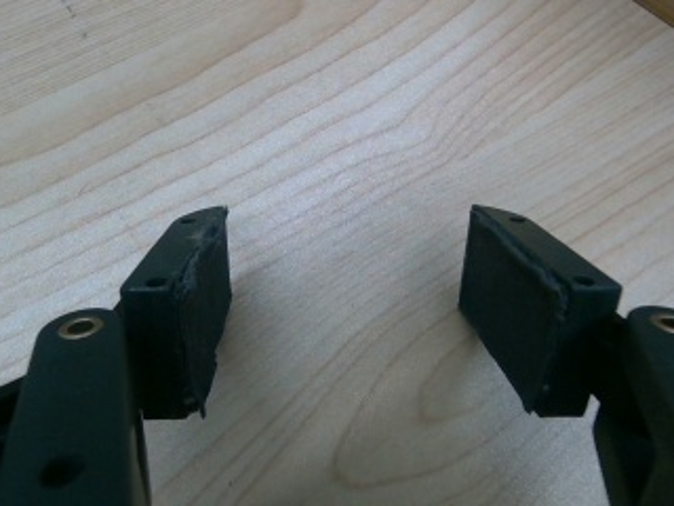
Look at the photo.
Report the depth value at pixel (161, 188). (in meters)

About 0.118 meters.

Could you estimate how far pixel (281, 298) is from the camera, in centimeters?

Looks like 10.7 centimeters.

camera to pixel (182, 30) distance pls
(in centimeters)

Roughly 14.3 centimeters from the viewpoint.

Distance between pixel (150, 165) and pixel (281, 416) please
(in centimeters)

Best guess: 7.4 centimeters.

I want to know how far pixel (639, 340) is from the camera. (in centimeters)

The depth is 5.6 centimeters.

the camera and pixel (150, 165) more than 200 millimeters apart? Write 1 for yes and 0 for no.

0

